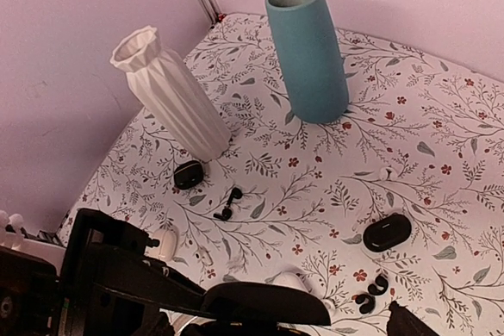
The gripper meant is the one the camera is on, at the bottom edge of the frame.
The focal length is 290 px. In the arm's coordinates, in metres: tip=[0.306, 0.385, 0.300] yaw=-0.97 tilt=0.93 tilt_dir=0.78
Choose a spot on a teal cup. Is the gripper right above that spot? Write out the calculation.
Teal cup: pixel (299, 19)
Where the gripper would land: (287, 326)
Gap right in the image ≈ 0.011 m
Gap up in the image ≈ 0.302 m
Image right, in the arm's axes = (cos(yaw), sin(yaw)) = (cos(-0.97), sin(-0.97)) = (0.565, -0.825)
Image up, in the arm's axes = (-sin(yaw), cos(yaw)) = (0.825, 0.565)
Move = gap right × image right + gap up × image up = 0.011 × (0.565, -0.825) + 0.302 × (0.825, 0.565) = (0.255, 0.162) m
Goal = tip + move = (0.306, 0.385) + (0.255, 0.162) = (0.561, 0.547) m
Distance to move = √(0.255² + 0.162²) = 0.302 m
Lined up (within 0.02 m)? 0.302 ≥ 0.02, so no
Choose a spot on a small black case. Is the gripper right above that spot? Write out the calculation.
Small black case: pixel (188, 174)
Where the gripper would land: (287, 326)
Gap right in the image ≈ -0.216 m
Gap up in the image ≈ 0.227 m
Image right, in the arm's axes = (cos(yaw), sin(yaw)) = (cos(-0.97), sin(-0.97)) = (0.565, -0.825)
Image up, in the arm's axes = (-sin(yaw), cos(yaw)) = (0.825, 0.565)
Move = gap right × image right + gap up × image up = -0.216 × (0.565, -0.825) + 0.227 × (0.825, 0.565) = (0.065, 0.306) m
Goal = tip + move = (0.306, 0.385) + (0.065, 0.306) = (0.371, 0.691) m
Distance to move = √(0.065² + 0.306²) = 0.313 m
Lined up (within 0.02 m)? 0.313 ≥ 0.02, so no
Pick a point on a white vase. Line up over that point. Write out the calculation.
White vase: pixel (159, 79)
Where the gripper would land: (287, 326)
Gap right in the image ≈ -0.166 m
Gap up in the image ≈ 0.263 m
Image right, in the arm's axes = (cos(yaw), sin(yaw)) = (cos(-0.97), sin(-0.97)) = (0.565, -0.825)
Image up, in the arm's axes = (-sin(yaw), cos(yaw)) = (0.825, 0.565)
Move = gap right × image right + gap up × image up = -0.166 × (0.565, -0.825) + 0.263 × (0.825, 0.565) = (0.123, 0.286) m
Goal = tip + move = (0.306, 0.385) + (0.123, 0.286) = (0.429, 0.671) m
Distance to move = √(0.123² + 0.286²) = 0.311 m
Lined up already (within 0.02 m)? 0.311 ≥ 0.02, so no
